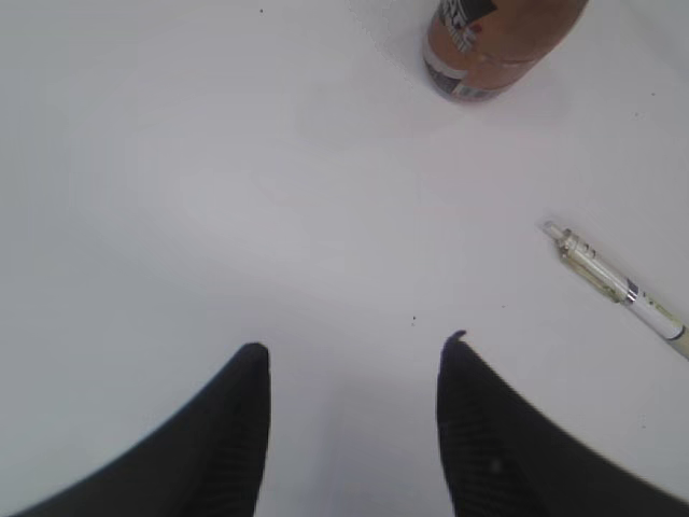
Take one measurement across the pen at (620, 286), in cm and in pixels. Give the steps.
True span ≈ 1.4 cm
Opposite edges: (610, 298), (627, 278)
Apparent span = sqrt((627 - 610)^2 + (298 - 278)^2) = 26 px
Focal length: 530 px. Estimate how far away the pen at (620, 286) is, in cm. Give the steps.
Distance from the camera = focal length * true span / apparent span = 530 * 1.4 / 26 = 28.5 cm
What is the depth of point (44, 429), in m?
0.27
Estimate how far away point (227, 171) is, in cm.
28.5
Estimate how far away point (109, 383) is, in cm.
27.0
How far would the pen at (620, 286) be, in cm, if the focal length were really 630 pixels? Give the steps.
Distance from the camera = focal length * true span / apparent span = 630 * 1.4 / 26 = 33.9 cm
